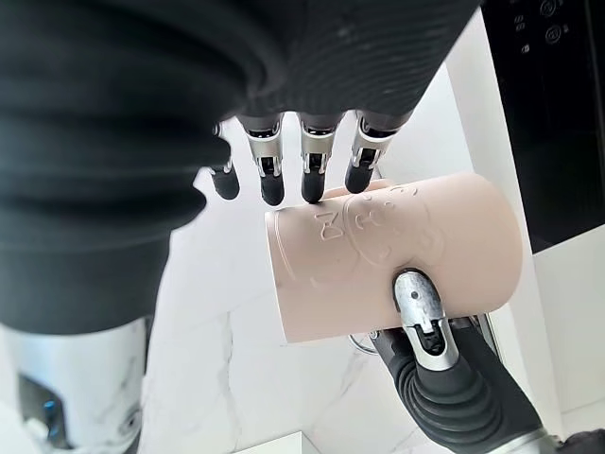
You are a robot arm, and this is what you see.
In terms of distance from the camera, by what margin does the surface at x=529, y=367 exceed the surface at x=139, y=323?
0.404 m

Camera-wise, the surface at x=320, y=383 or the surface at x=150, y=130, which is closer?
the surface at x=150, y=130

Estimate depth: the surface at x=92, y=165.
0.045 m

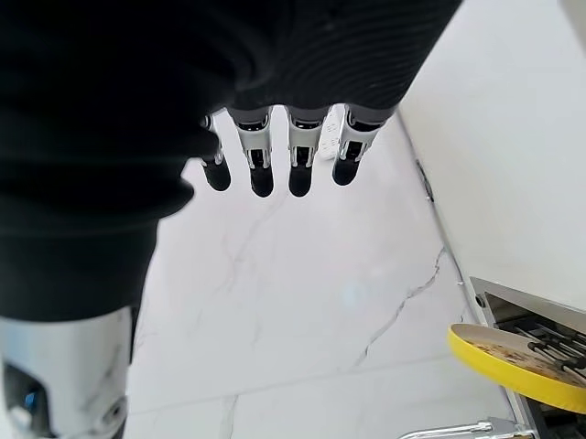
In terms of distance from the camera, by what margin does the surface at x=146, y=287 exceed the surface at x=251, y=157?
0.880 m

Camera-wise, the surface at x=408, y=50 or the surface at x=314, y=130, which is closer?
the surface at x=408, y=50

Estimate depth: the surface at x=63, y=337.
0.059 m

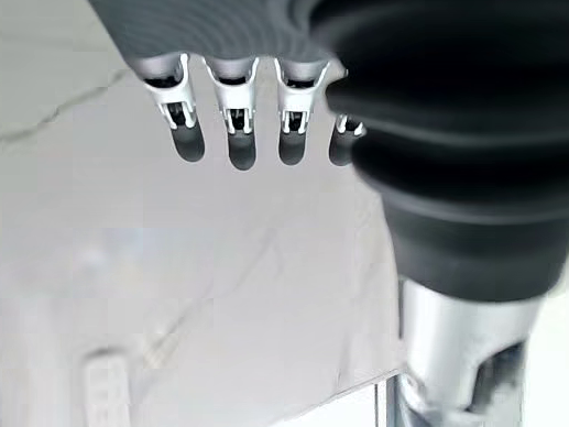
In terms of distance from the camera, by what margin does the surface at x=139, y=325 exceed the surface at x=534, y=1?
0.641 m

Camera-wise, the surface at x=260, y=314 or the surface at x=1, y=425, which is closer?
the surface at x=1, y=425

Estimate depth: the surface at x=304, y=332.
0.910 m

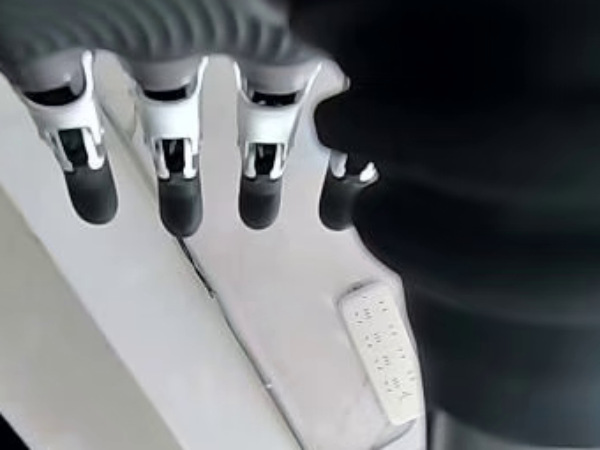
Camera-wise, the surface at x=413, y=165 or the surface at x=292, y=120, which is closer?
the surface at x=413, y=165

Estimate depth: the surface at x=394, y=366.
0.795 m

